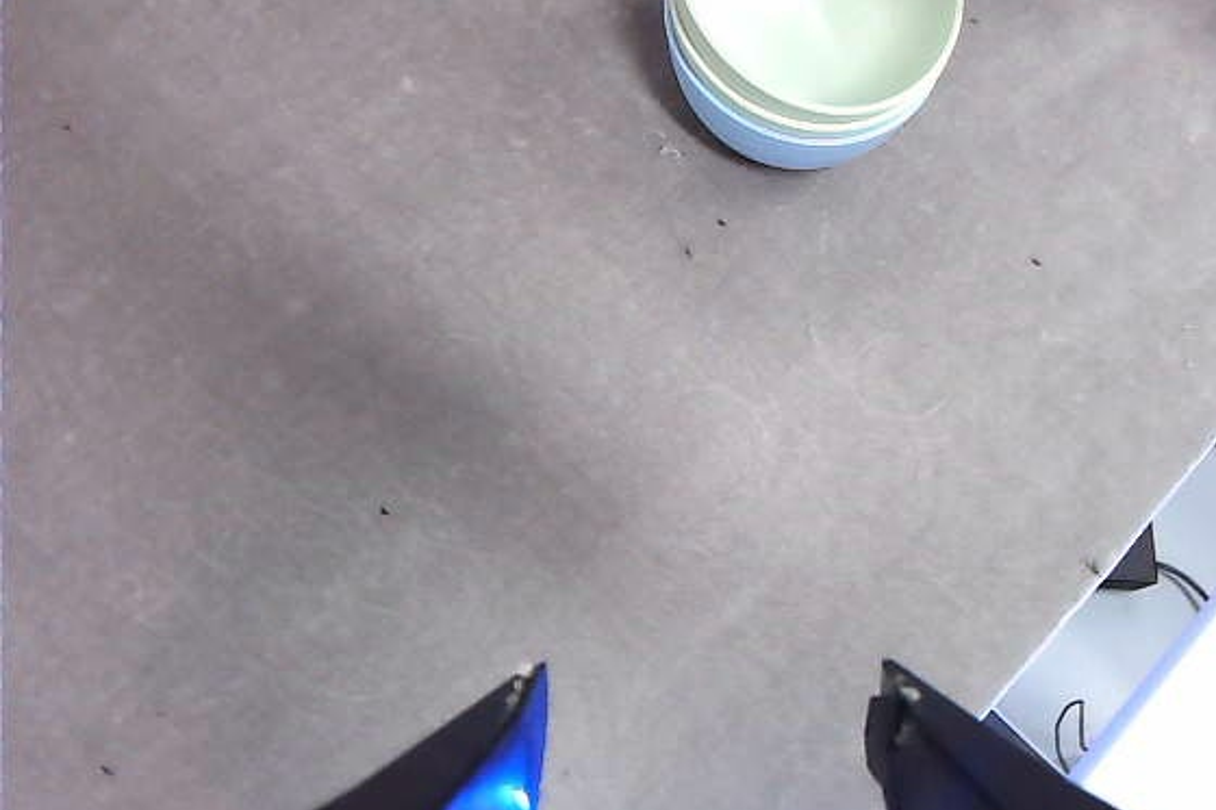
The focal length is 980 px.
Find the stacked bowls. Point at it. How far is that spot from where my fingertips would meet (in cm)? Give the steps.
Where the fingertips would meet: at (710, 698), depth: about 13.3 cm
Stacked bowls: at (815, 61), depth: about 51.8 cm
Forward = object depth - fingertip depth = 51.8 - 13.3 = 38.5 cm
Right of the fingertips: about 5.5 cm
Down from the fingertips: about -25.6 cm
Straight-line distance = sqrt(forward^2 + right^2 + down^2) = sqrt(38.5^2 + 5.5^2 + (-25.6)^2) = 46.6 cm
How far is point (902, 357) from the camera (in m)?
0.49
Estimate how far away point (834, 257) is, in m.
0.50
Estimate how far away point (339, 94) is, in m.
0.49
